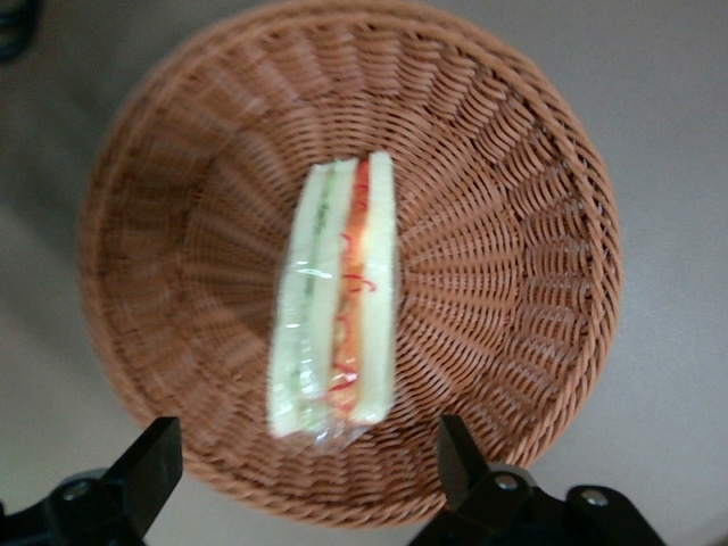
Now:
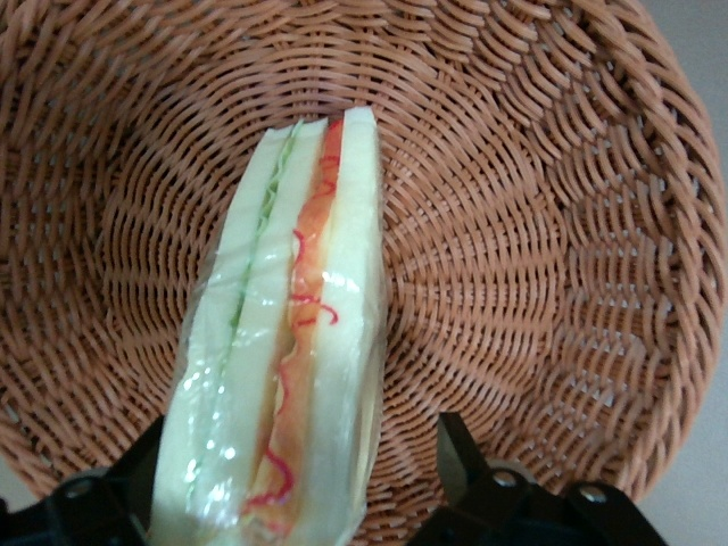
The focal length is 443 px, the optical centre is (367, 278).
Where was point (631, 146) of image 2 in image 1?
[560, 180]
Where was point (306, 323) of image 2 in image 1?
[355, 291]
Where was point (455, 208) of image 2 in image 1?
[445, 220]
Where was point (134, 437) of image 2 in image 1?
[204, 390]
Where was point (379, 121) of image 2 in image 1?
[392, 159]
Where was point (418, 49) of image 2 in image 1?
[418, 109]
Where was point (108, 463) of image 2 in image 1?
[188, 409]
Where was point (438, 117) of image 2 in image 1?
[433, 157]
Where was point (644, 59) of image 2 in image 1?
[563, 128]
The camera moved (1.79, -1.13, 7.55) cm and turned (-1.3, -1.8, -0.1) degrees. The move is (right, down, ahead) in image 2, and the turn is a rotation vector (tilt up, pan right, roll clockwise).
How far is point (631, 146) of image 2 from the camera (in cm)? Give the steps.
Match in image 1: (560, 180)
Lens distortion: small
Corrected for the turn = (560, 180) rotated by (1.3, 1.8, 0.1) degrees = (578, 168)
Shift in x = 578 - 631 = -53 px
Pixels from centre = 578 - 367 = 211 px
Depth = (focal length × move right - pixels from centre × move ahead) / shift = (443 × 1.79 - 211 × 7.55) / (-53) = (792.97 - 1593.05) / (-53) = -800.08 / (-53) = 15.1 cm
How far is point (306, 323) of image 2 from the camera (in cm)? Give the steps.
Match in image 1: (355, 291)
Lens distortion: small
Corrected for the turn = (355, 291) rotated by (1.3, 1.8, 0.1) degrees = (369, 281)
Shift in x = 369 - 306 = 63 px
Pixels from centre = 369 - 367 = 2 px
Depth = (focal length × move right - pixels from centre × move ahead) / shift = (443 × 1.79 - 2 × 7.55) / 63 = (792.97 - 15.1) / 63 = 777.87 / 63 = 12.3 cm
